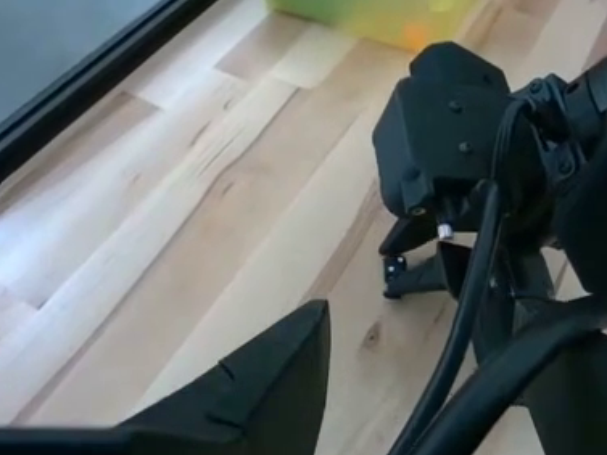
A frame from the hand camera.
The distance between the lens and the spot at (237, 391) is 0.067 m.
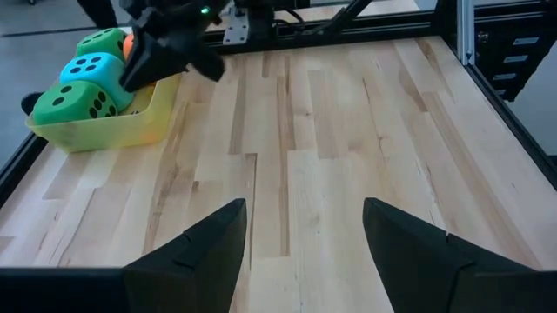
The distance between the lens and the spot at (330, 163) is 0.387 m.
